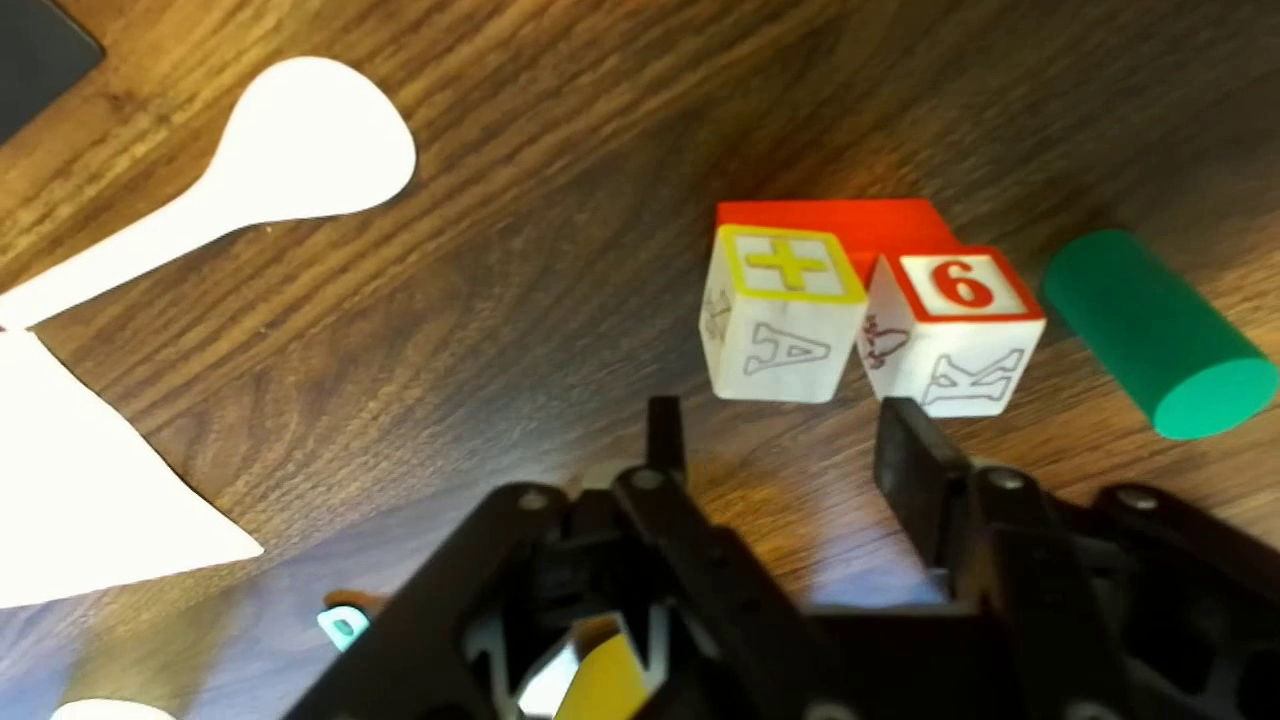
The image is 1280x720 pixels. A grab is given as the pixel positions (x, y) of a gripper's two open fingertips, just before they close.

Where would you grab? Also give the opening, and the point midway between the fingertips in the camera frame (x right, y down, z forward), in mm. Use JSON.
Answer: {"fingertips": [[151, 123], [262, 256]], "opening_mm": 41, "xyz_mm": [-112, -43, 189]}

